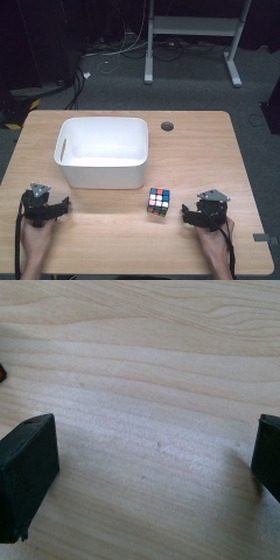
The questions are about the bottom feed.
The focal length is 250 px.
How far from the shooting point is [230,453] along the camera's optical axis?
10.8 cm

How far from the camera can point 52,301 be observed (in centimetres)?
14.8

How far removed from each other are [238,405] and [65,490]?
0.085m

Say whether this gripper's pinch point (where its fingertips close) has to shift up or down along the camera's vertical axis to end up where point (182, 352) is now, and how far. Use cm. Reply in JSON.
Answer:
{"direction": "up", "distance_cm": 4.2}

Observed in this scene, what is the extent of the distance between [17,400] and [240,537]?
0.358 ft

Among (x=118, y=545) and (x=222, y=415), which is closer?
(x=118, y=545)

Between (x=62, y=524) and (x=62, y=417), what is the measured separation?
0.045m

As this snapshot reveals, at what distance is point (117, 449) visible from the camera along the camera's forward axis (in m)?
0.107

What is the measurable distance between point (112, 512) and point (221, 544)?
0.041 m

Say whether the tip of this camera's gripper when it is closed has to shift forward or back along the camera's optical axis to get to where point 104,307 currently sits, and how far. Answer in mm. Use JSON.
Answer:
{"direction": "forward", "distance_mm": 35}

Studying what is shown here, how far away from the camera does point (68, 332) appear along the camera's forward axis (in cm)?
13.7

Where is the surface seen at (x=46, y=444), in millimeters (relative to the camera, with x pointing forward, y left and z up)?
(81, 30, -8)

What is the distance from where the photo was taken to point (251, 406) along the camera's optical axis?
119 mm

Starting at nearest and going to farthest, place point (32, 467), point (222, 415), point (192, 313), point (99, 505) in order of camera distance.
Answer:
point (32, 467) → point (99, 505) → point (222, 415) → point (192, 313)

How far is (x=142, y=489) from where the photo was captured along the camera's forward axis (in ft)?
0.327

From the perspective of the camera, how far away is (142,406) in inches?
4.60

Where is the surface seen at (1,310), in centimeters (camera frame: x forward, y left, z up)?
(14.3, 8.0, 6.3)

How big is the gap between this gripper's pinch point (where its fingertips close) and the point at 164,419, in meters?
0.009

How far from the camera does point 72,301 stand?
0.149m

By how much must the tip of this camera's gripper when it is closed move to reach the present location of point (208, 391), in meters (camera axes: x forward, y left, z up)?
(0.010, -0.027, 0.020)

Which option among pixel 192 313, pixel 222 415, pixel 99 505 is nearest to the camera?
pixel 99 505

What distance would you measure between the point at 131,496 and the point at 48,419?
0.043 metres

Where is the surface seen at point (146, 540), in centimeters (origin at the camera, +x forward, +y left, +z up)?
(9.1, -0.2, -4.4)

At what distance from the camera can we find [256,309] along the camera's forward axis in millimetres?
151

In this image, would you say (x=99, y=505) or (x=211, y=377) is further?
(x=211, y=377)
